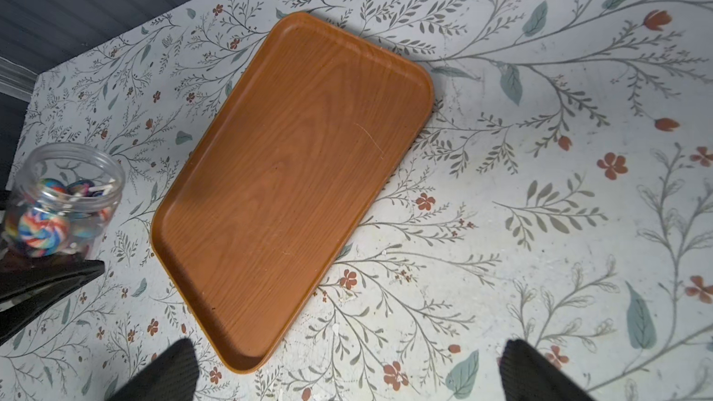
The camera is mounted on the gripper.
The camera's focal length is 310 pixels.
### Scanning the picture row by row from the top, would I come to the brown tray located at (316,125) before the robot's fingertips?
yes

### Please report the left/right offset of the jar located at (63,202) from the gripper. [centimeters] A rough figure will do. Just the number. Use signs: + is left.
18

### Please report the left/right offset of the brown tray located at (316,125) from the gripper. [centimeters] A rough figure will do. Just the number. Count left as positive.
4

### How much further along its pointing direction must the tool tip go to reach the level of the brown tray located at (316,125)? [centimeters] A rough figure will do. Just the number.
24

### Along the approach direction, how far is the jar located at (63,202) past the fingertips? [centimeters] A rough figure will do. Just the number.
11

